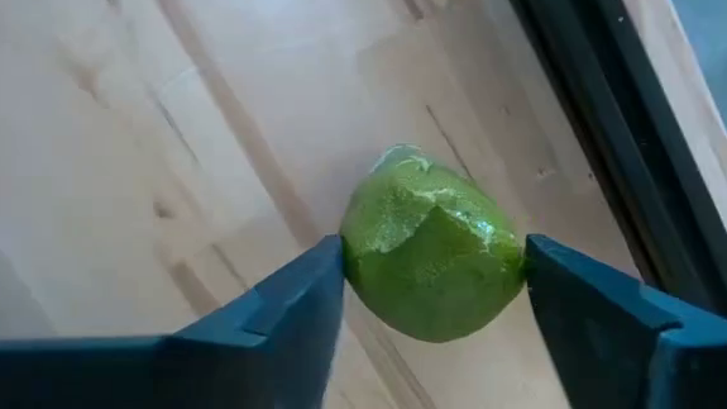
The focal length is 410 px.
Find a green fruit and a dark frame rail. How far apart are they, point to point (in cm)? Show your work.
Green fruit: at (430, 251), depth ~ 9.4 cm
Dark frame rail: at (623, 119), depth ~ 11.2 cm
Offset across the image ~ 6.4 cm
Depth offset = 11.2 - 9.4 = 1.8 cm
Total distance = sqrt(offset across the image**2 + depth offset**2) = sqrt(6.4**2 + 1.8**2) = 6.6 cm
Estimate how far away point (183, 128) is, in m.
0.128
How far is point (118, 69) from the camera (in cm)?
12.5
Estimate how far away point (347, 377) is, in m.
0.141
